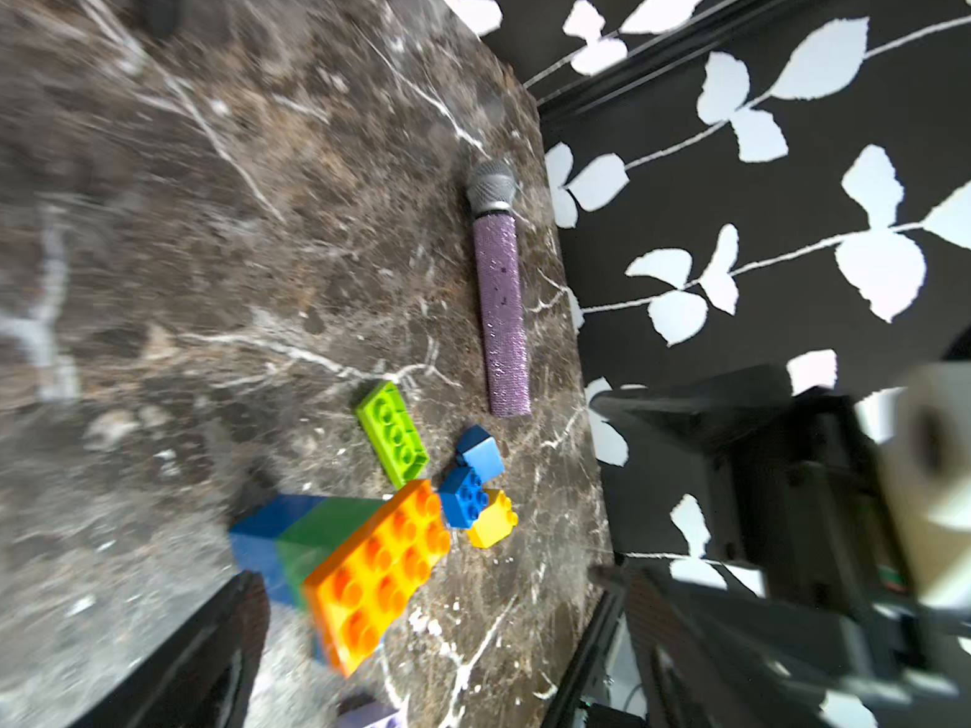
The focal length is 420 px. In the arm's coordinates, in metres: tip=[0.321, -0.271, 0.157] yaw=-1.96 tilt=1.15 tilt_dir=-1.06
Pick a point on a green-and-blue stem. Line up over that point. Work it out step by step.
Green-and-blue stem: pixel (299, 536)
Spot straight below the gripper: (165, 549)
Offset right in the image ≈ 0.028 m
Offset up in the image ≈ 0.005 m
Image right, in the arm's axes = (cos(yaw), sin(yaw)) = (cos(-1.96), sin(-1.96)) = (-0.379, -0.925)
Image up, in the arm's axes = (-sin(yaw), cos(yaw)) = (0.925, -0.379)
Move = offset right · image right + offset up · image up = 0.028 · (-0.379, -0.925) + 0.005 · (0.925, -0.379) = (-0.006, -0.028) m
Goal = tip + move = (0.321, -0.271) + (-0.006, -0.028) = (0.315, -0.299) m
Distance to move = √((-0.006)² + (-0.028)²) = 0.029 m
Lined up before moving (within 0.02 m)? 0.029 ≥ 0.02, so no
